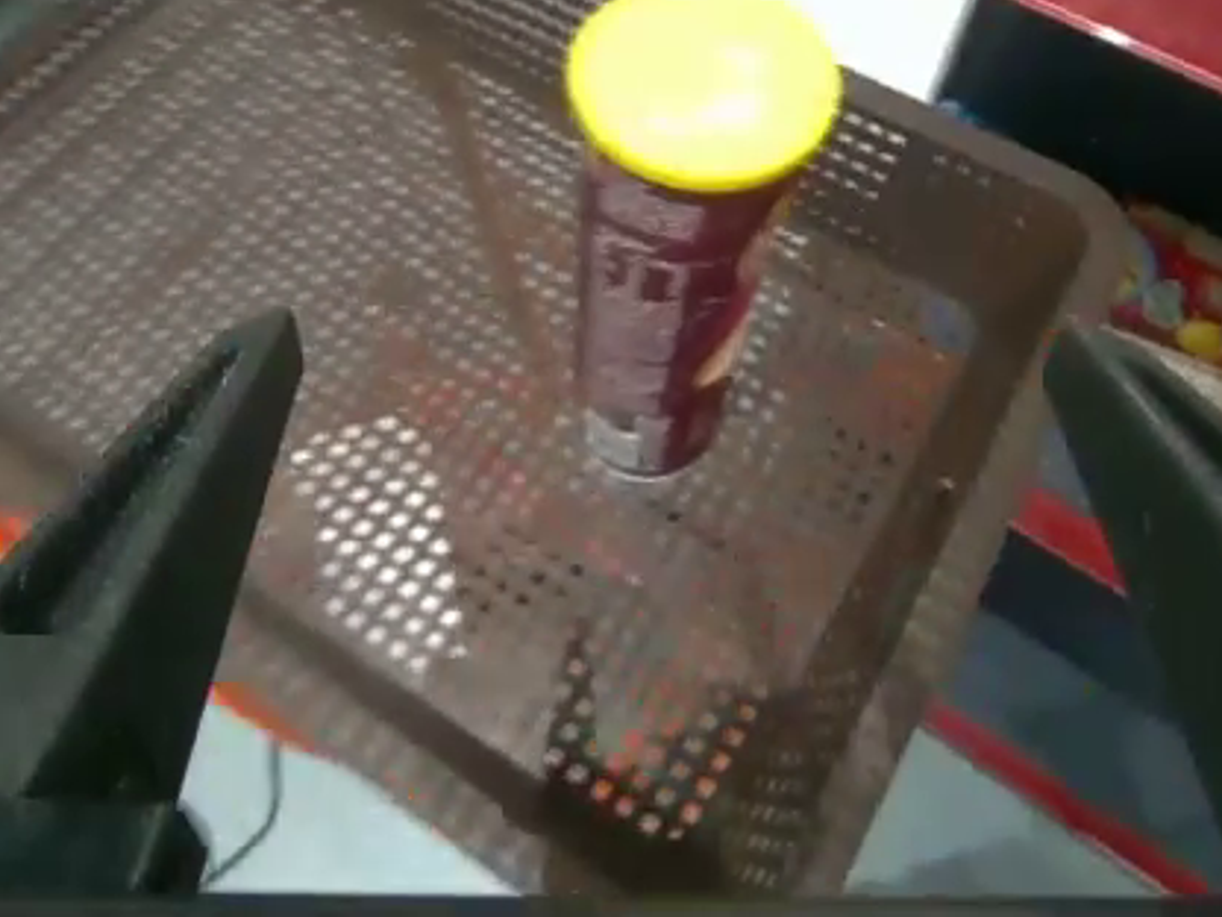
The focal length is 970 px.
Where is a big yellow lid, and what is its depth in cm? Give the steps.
Position in the image: (703, 66)
Opposite edges: (568, 85), (841, 85)
Size in the image = 841 − 568 = 273 px
True size ≈ 7.5 cm
Distance = focal length × true size / size in the image = 970 × 7.5 / 273 = 26.6 cm
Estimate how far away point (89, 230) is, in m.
0.494
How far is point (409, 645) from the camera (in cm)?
41.2
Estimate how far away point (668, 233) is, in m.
0.280
